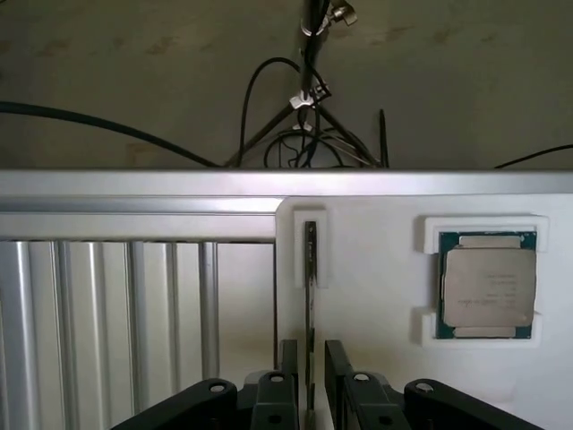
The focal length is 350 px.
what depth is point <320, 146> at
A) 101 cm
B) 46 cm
A
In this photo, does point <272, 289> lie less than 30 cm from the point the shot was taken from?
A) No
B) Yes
B
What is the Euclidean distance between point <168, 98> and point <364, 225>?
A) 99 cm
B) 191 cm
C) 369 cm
A
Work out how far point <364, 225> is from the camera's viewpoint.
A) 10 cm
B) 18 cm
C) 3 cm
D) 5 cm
B
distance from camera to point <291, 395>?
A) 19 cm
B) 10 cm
B
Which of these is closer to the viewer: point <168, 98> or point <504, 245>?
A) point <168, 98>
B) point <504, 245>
B
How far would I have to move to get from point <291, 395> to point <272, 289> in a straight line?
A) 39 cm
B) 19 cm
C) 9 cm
C
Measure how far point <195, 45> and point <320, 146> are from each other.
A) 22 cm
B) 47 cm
B
